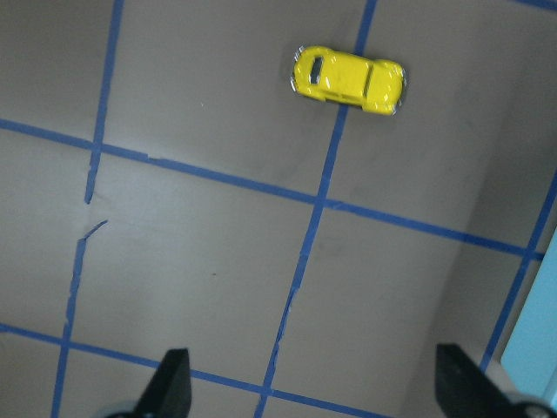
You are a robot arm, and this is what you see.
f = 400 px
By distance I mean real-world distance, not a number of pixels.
d(the point at (538, 186), the point at (159, 144)): 40.7 cm.
camera range to the point at (95, 403): 50.0 cm.
camera-nearest of the point at (172, 360) and the point at (538, 186): The point at (172, 360).
the point at (17, 340) z distance from camera: 48.6 cm.
camera-to-point at (159, 144) distance: 43.2 cm.
the point at (90, 208) range from camera: 44.9 cm.
